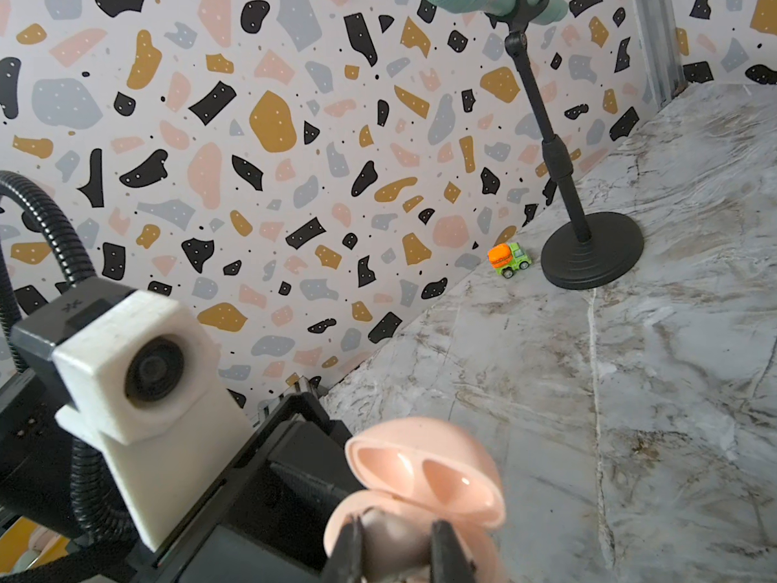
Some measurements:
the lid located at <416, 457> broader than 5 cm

no

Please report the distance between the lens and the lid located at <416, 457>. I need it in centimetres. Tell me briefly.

I'd estimate 11.4 cm.

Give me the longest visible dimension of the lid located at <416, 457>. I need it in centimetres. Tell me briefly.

Somewhere around 4.2 cm.

